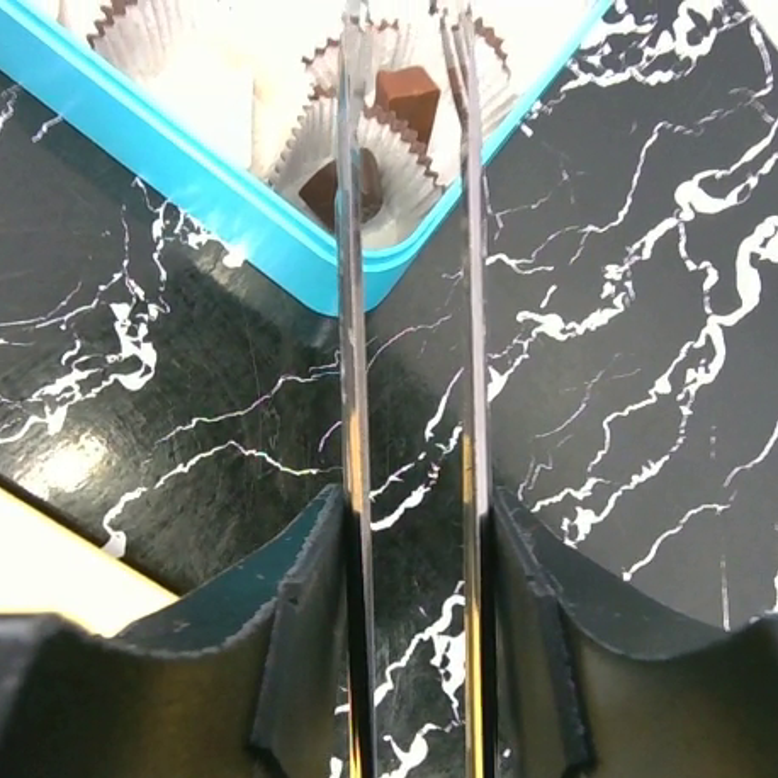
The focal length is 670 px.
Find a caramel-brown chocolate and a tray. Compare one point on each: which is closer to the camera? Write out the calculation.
Caramel-brown chocolate: at (408, 92), depth: about 23.2 cm
Tray: at (12, 34), depth: about 19.8 cm
Compare the depths: 19.8 < 23.2
Answer: tray
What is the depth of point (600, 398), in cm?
27.8
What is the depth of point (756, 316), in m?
0.305
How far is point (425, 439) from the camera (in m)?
0.256
